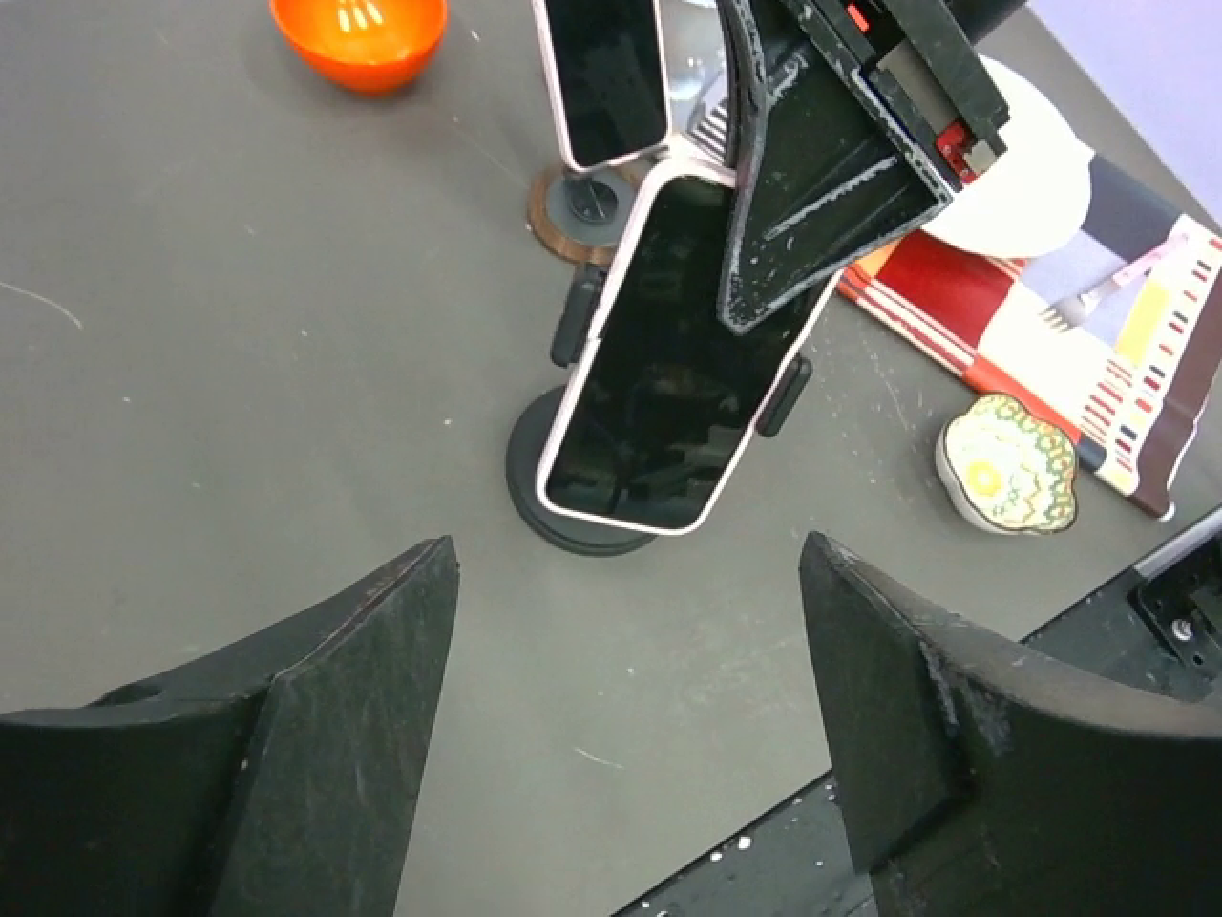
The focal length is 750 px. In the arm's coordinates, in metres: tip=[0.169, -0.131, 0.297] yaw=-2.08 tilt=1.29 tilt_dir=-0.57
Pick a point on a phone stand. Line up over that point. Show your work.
Phone stand: pixel (575, 211)
Going straight down, the gripper lands at: (531, 700)
Gap right in the picture ~ 0.013 m
Gap up in the picture ~ 0.326 m
Picture right, in the arm's axes = (cos(yaw), sin(yaw)) = (cos(-2.08), sin(-2.08)) = (-0.487, -0.873)
Picture up, in the arm's axes = (-sin(yaw), cos(yaw)) = (0.873, -0.487)
Move = gap right * picture right + gap up * picture up = 0.013 * (-0.487, -0.873) + 0.326 * (0.873, -0.487) = (0.278, -0.170) m
Target = tip + move = (0.169, -0.131) + (0.278, -0.170) = (0.447, -0.301) m
Distance to move = sqrt(0.278**2 + (-0.170)**2) = 0.326 m
Lined up before moving (within 0.02 m)? 0.326 >= 0.02, so no
